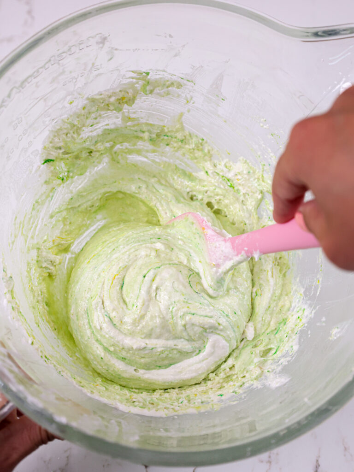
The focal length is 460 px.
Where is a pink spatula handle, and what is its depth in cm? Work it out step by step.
Position in the image: (274, 239)
Opposite edges: (231, 244), (313, 235)
Span in pixels = √((313 - 231)² + (244 - 235)²) = 82 px
Physical span ≈ 6.1 cm
Distance from the camera = focal length × physical span / span in pixels = 460 × 6.1 / 82 = 34.2 cm
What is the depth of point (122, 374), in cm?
41.3
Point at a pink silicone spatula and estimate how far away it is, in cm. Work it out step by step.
Position in the image: (253, 240)
Opposite edges: (170, 221), (315, 238)
Span in pixels = √((315 - 170)² + (238 - 221)²) = 146 px
Physical span ≈ 11.6 cm
Distance from the camera = focal length × physical span / span in pixels = 460 × 11.6 / 146 = 36.5 cm
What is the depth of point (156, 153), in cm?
46.7
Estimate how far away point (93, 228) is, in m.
0.48
